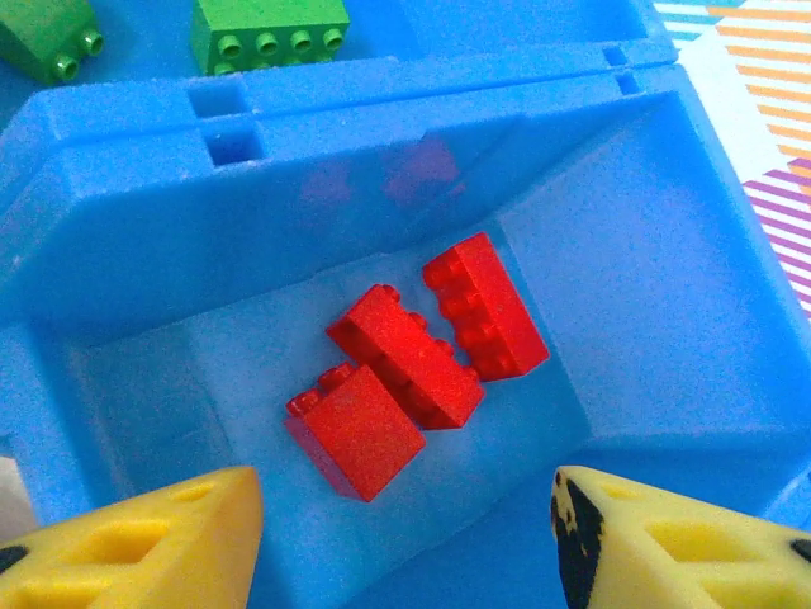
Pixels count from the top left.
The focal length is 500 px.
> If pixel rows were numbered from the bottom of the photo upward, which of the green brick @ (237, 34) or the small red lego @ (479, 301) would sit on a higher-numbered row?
the green brick
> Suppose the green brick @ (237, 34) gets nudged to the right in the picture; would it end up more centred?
yes
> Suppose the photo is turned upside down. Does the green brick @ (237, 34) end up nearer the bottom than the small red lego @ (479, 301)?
yes
